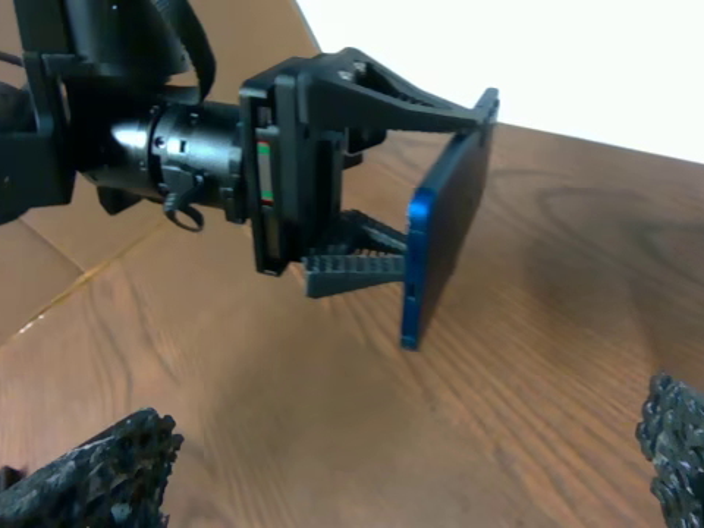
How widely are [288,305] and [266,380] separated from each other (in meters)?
0.10

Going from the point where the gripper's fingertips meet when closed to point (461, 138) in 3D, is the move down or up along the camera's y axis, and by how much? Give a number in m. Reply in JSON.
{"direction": "up", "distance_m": 0.089}

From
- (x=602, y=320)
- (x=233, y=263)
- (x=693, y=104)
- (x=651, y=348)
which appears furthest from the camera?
(x=233, y=263)

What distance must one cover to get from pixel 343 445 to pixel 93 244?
0.67 m

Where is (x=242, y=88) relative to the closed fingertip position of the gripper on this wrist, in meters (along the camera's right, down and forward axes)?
(-0.051, -0.106, 0.102)

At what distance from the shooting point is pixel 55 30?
0.701 feet

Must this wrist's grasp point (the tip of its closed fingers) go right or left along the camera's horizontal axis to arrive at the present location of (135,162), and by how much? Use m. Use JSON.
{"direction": "left", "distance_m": 0.110}

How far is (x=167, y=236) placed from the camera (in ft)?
2.82

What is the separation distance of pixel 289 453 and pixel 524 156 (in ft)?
1.40

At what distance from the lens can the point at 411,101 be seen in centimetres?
21.4

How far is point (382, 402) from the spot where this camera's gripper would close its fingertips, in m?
0.34

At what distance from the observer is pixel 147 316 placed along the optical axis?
2.305 feet

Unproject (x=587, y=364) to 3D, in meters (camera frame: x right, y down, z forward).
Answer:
(0.182, 0.078, 0.355)

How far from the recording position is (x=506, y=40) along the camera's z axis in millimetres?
531

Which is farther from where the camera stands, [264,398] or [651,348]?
[264,398]

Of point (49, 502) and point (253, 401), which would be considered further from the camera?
point (253, 401)

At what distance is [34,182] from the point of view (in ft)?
0.72

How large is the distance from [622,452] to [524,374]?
0.09 meters

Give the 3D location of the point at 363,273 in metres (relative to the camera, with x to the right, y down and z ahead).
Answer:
(0.006, 0.005, 0.242)

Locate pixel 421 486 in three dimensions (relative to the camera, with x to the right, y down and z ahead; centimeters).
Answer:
(5.2, 16.6, 35.1)

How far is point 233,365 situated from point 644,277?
422 millimetres

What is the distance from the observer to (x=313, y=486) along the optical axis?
39.3 cm

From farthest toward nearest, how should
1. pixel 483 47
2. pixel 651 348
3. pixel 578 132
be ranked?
pixel 483 47 → pixel 578 132 → pixel 651 348

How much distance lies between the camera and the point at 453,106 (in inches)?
8.20

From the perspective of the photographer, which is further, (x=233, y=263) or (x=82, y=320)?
(x=82, y=320)

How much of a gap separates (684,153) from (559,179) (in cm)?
12.0

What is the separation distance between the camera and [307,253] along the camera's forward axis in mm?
257
